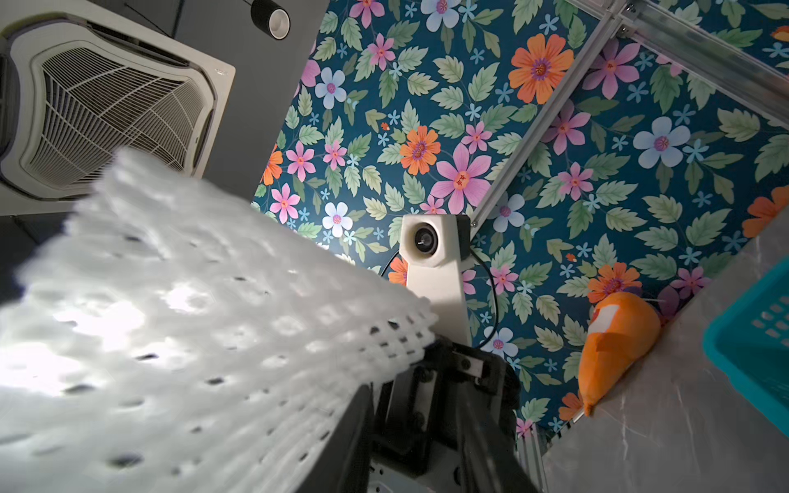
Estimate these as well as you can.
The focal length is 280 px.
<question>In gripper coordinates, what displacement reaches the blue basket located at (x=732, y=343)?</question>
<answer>Right: 34.8 cm, then down: 13.8 cm, then forward: 15.9 cm</answer>
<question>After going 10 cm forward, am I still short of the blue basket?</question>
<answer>Yep</answer>
